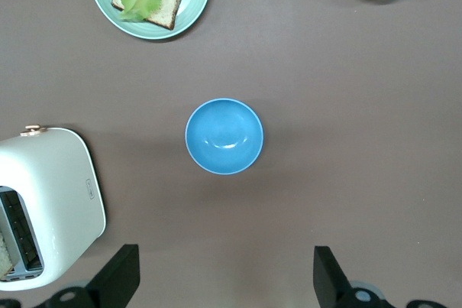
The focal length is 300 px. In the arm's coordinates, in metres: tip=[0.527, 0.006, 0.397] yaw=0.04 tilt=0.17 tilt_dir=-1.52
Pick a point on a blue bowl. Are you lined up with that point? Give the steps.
Blue bowl: at (224, 131)
Where the gripper would land: (240, 120)
Error right in the picture ≈ -0.029 m
Error up in the picture ≈ -0.020 m
Picture right, in the arm's axes = (cos(yaw), sin(yaw)) = (cos(0.04), sin(0.04)) = (0.999, 0.040)
Picture up, in the arm's axes = (-sin(yaw), cos(yaw)) = (-0.040, 0.999)
Move = error right × picture right + error up × picture up = -0.029 × (0.999, 0.040) + (-0.020) × (-0.040, 0.999) = (-0.028, -0.021) m
New position = tip + move = (0.527, 0.006) + (-0.028, -0.021) = (0.499, -0.015) m
Length of the move = √((-0.028)² + (-0.021)²) = 0.035 m
Lined up (within 0.02 m)? 0.035 ≥ 0.02, so no
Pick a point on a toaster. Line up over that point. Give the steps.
Toaster: at (51, 205)
Where the gripper would land: (240, 120)
Error right in the picture ≈ -0.278 m
Error up in the picture ≈ -0.095 m
Picture right, in the arm's axes = (cos(yaw), sin(yaw)) = (cos(0.04), sin(0.04)) = (0.999, 0.040)
Picture up, in the arm's axes = (-sin(yaw), cos(yaw)) = (-0.040, 0.999)
Move = error right × picture right + error up × picture up = -0.278 × (0.999, 0.040) + (-0.095) × (-0.040, 0.999) = (-0.274, -0.106) m
New position = tip + move = (0.527, 0.006) + (-0.274, -0.106) = (0.253, -0.100) m
Length of the move = √((-0.274)² + (-0.106)²) = 0.294 m
Lined up to begin with (within 0.02 m)? 0.294 ≥ 0.02, so no
